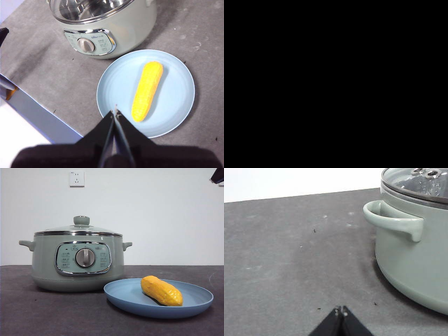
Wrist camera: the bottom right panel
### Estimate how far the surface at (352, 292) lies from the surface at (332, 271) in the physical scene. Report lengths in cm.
roughly 6.3 cm

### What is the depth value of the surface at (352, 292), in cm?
roughly 33.2 cm

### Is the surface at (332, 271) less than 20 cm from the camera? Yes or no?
no

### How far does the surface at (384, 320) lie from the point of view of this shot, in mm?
roughly 283 mm

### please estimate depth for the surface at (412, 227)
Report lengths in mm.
roughly 233 mm

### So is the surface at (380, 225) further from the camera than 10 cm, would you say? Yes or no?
yes

